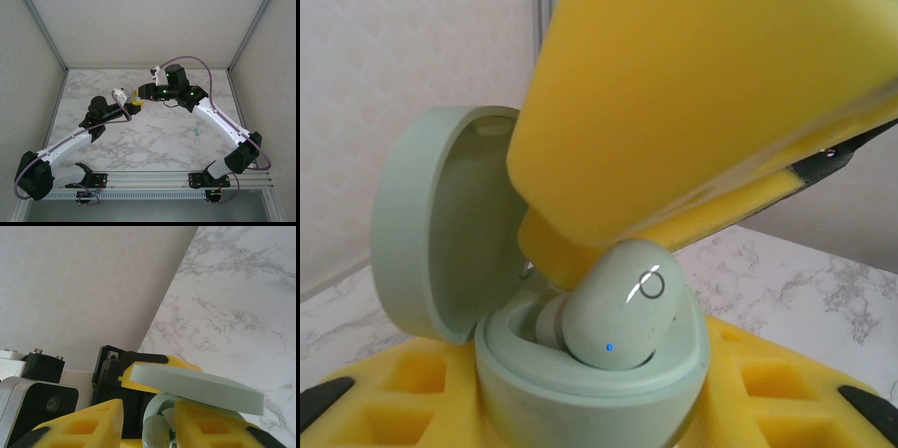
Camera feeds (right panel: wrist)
camera range to the table at pixel (801, 287) (cm): 56
the spot at (667, 237) compared to the case at pixel (573, 407), nearer: case at pixel (573, 407)
sensor-to-spot at (810, 252) distance (cm): 63
